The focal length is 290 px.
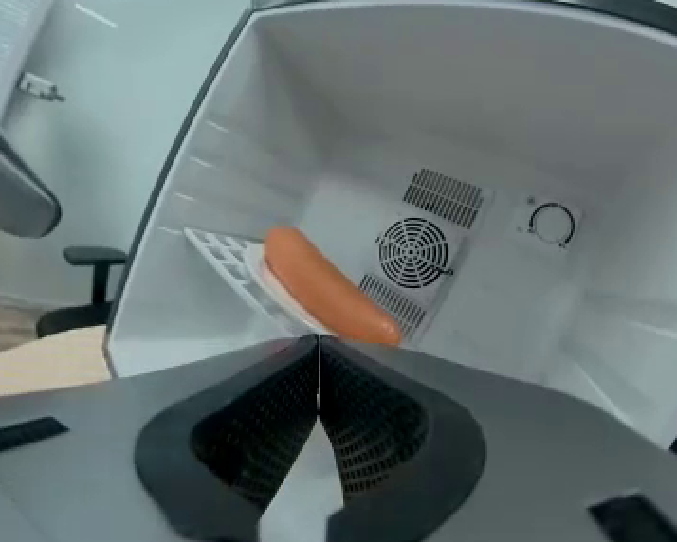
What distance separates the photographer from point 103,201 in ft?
3.591

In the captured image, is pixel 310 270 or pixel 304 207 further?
pixel 304 207

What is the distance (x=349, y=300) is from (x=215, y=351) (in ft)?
0.854

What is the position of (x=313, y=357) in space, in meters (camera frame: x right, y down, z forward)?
(-0.009, 0.033, 0.110)

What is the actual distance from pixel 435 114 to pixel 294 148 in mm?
176

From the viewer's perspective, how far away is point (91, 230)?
1.120 metres

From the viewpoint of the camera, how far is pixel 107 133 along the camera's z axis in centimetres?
94.7

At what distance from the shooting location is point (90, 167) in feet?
3.182

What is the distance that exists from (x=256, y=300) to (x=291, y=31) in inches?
9.58

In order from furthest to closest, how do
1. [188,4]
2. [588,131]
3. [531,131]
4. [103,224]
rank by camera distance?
1. [103,224]
2. [188,4]
3. [531,131]
4. [588,131]

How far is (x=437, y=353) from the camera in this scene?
1.039ft

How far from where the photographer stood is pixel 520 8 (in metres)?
0.093

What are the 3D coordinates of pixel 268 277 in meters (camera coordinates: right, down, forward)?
(-0.063, 0.007, 0.258)

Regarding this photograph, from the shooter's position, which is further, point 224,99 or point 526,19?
point 224,99

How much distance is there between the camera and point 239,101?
0.809 ft

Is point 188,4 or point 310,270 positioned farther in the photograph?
point 188,4

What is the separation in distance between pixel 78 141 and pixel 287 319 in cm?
136.6

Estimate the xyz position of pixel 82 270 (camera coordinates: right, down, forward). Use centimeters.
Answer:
(-128.1, 6.6, 117.4)

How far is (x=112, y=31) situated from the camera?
0.712 metres

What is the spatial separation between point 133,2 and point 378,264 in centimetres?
144.4

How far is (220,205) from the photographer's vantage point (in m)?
0.302

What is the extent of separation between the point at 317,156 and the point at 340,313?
24.3 centimetres

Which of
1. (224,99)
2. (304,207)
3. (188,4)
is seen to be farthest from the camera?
(188,4)
